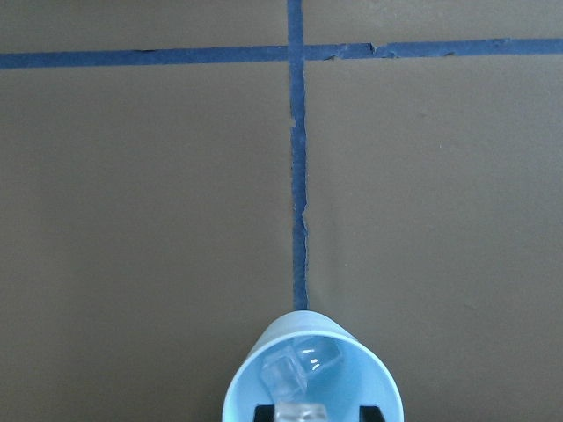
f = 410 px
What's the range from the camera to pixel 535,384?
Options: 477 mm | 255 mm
255 mm
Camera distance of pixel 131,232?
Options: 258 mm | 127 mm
258 mm
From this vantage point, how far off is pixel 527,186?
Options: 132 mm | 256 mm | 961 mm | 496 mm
256 mm
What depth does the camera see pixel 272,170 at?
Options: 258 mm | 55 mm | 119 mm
258 mm
